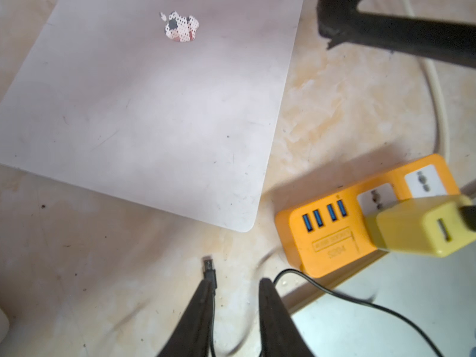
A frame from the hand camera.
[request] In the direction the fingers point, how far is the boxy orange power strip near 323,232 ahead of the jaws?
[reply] Close to 0.05 m.
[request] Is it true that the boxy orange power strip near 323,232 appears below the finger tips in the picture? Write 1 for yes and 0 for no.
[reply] 0.
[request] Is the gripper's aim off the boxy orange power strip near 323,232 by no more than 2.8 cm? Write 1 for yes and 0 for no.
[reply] 0
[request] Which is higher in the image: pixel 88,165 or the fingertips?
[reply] Pixel 88,165 is higher in the image.
